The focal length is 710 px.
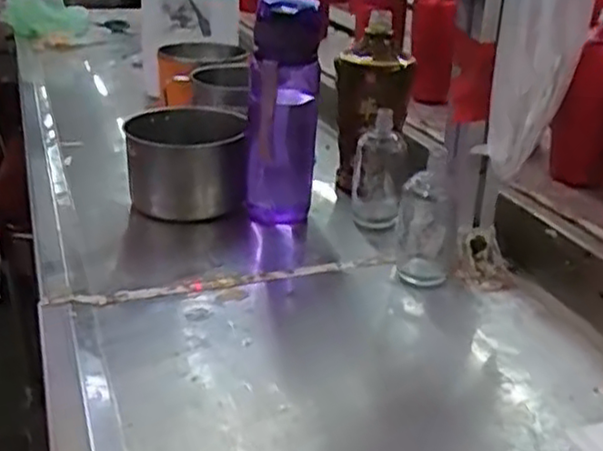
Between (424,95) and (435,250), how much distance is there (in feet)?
1.615

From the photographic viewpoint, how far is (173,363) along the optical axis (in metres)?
0.525

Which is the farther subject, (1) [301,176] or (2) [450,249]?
(1) [301,176]

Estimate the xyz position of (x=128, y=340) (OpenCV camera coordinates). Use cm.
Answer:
(-13.5, 9.0, 55.5)

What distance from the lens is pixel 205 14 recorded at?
1.007m

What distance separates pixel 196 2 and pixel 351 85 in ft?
1.002

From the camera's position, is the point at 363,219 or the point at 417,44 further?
the point at 417,44

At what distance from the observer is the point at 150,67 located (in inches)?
48.68

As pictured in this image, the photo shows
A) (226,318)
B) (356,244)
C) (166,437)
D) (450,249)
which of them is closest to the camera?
(166,437)

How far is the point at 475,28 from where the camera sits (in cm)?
60.5

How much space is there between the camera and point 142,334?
0.560m

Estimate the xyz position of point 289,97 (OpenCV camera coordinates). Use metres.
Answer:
(-0.011, -0.124, 0.687)

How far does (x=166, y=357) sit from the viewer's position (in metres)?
0.533

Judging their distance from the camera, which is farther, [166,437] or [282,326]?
[282,326]

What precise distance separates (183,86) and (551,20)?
534 mm

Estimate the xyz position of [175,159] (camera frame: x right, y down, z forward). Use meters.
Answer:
(-0.122, -0.064, 0.690)

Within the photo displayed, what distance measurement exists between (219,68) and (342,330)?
0.453m

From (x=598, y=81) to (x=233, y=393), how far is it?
512mm

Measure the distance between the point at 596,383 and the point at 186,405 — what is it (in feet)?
0.993

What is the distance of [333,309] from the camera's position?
0.639 m

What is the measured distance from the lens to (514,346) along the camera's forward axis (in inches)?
22.57

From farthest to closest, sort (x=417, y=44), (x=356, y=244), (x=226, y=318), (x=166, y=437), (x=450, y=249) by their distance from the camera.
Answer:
(x=417, y=44) → (x=356, y=244) → (x=450, y=249) → (x=226, y=318) → (x=166, y=437)

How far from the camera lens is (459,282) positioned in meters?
0.647
